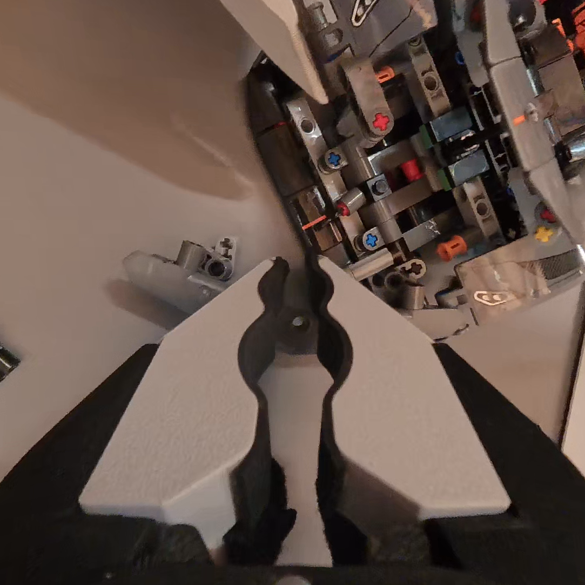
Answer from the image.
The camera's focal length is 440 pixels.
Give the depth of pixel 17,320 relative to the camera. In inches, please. 5.7 in.
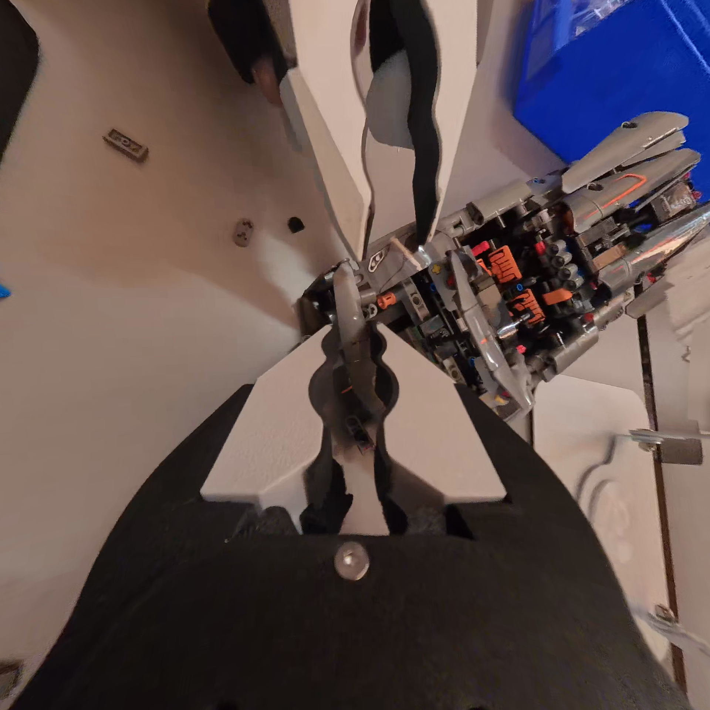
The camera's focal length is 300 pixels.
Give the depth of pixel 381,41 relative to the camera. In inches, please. 4.9 in.
